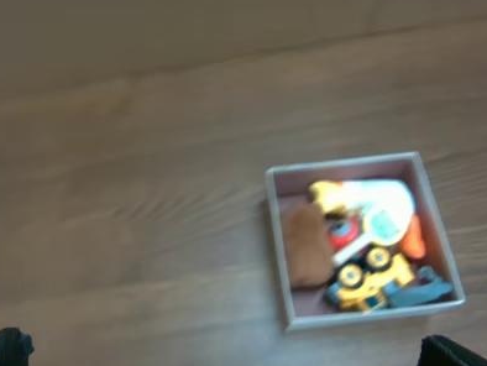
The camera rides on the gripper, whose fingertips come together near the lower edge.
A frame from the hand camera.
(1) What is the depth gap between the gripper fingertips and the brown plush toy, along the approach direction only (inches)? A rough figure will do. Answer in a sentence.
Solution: In the gripper's forward direction, the gap from the tips to the brown plush toy measures 13 in.
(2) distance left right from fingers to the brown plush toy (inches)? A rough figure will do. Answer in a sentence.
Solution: The arm's lateral step to align the jaws with the brown plush toy is 4 in to the right.
